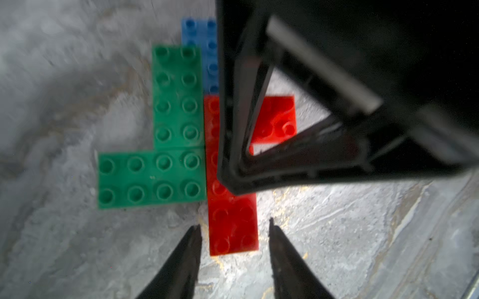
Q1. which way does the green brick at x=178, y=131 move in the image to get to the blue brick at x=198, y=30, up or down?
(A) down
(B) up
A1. (B) up

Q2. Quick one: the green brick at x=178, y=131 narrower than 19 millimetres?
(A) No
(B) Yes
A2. (A) No

